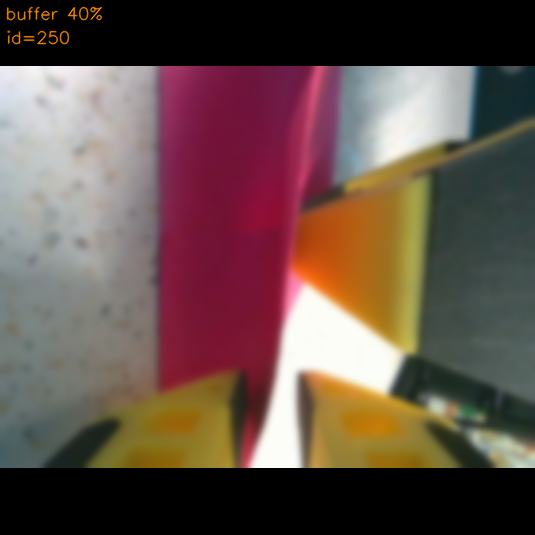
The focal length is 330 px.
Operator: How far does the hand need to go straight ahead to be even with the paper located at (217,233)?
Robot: About 1.9cm
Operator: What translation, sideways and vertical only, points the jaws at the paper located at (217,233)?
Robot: Left 1.6cm and up 3.9cm
